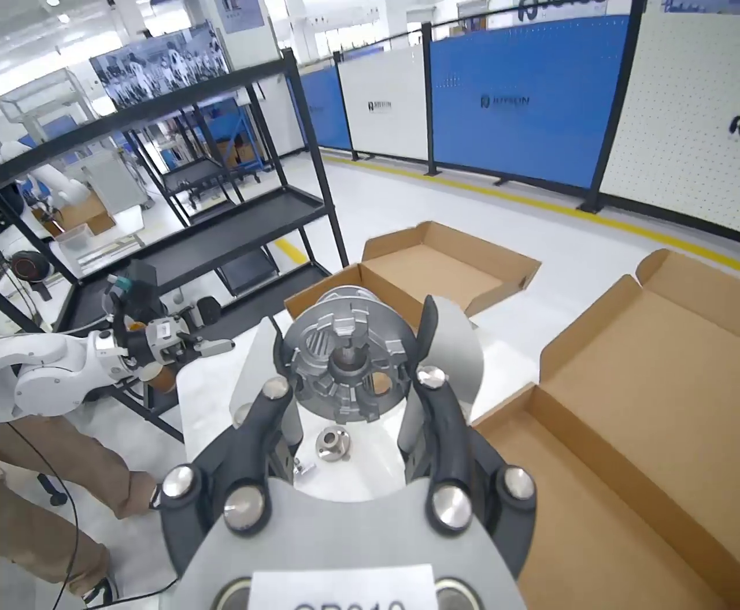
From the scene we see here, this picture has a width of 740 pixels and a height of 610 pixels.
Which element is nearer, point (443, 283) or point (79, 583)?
point (443, 283)

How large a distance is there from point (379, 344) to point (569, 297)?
147.8 centimetres

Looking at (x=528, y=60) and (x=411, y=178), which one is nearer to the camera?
(x=528, y=60)

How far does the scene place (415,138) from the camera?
245.3 centimetres

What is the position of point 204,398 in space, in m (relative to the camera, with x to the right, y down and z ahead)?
(-0.311, 0.193, 0.546)

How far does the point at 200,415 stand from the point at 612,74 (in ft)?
7.230

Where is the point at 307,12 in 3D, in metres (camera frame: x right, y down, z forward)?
(-0.616, -3.335, 2.962)

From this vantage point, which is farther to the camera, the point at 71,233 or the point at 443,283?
the point at 71,233

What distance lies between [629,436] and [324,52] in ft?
14.489

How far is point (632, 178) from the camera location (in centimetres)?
135.6

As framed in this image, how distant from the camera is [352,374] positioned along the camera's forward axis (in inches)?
4.50

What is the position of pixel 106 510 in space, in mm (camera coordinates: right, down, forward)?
(-984, 807, 999)

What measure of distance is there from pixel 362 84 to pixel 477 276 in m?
2.899

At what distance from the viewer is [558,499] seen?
0.328m

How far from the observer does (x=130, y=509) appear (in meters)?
0.913

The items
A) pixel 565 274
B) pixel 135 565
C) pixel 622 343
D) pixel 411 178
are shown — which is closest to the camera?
pixel 622 343

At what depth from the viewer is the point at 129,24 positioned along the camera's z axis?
2419mm

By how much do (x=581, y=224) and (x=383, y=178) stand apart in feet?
5.738

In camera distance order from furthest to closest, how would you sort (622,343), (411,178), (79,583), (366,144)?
(366,144)
(411,178)
(79,583)
(622,343)

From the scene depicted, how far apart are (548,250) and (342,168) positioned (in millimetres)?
2473

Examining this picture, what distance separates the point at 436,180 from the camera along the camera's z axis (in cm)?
243.8

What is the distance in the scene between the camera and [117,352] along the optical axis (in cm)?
37.1

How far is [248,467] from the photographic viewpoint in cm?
6.4
